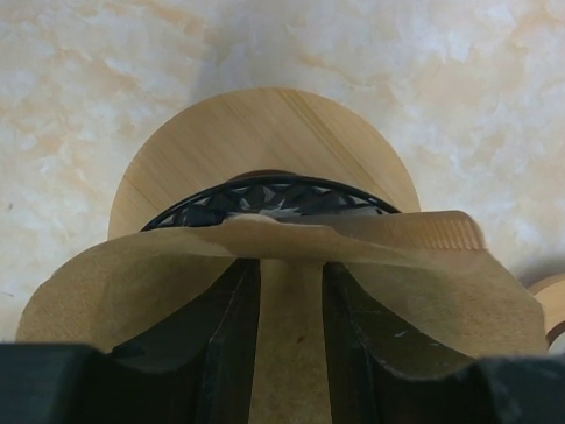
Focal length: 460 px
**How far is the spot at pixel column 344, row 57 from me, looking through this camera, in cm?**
approx. 30.1 centimeters

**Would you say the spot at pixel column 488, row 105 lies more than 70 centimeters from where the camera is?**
nope

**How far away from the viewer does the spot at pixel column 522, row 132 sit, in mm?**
approx. 318 millimeters

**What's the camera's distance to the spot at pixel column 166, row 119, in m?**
approx. 0.298 meters

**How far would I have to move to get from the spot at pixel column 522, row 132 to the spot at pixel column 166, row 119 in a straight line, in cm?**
approx. 24.7 centimeters

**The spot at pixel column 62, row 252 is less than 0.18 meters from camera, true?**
nope

